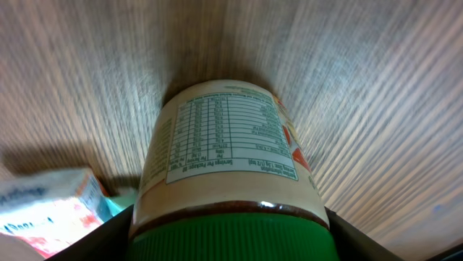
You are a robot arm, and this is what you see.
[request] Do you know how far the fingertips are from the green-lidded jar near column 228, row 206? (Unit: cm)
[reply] 4.0
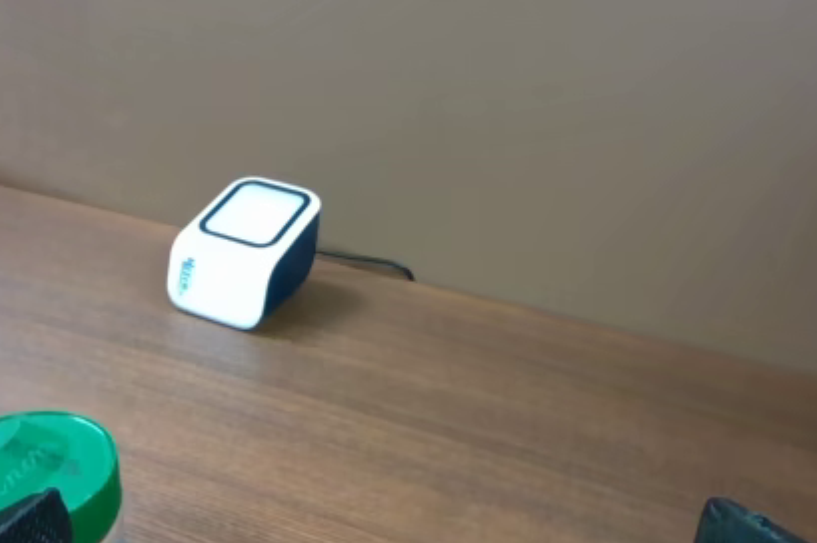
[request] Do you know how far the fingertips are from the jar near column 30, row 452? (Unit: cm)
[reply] 20.4
